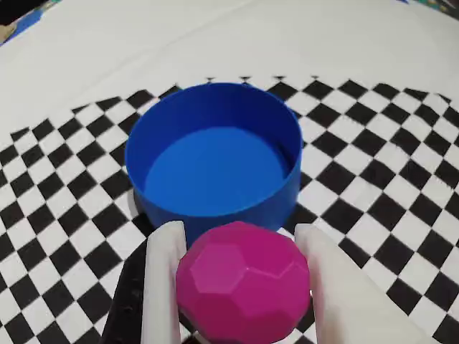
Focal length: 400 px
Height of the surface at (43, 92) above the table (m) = 0.000
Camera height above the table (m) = 0.198
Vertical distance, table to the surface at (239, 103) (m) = 0.024
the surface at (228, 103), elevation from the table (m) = 0.023
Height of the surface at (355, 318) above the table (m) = 0.123
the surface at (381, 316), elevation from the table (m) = 0.124
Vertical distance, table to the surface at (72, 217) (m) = 0.000
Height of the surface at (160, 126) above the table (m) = 0.021
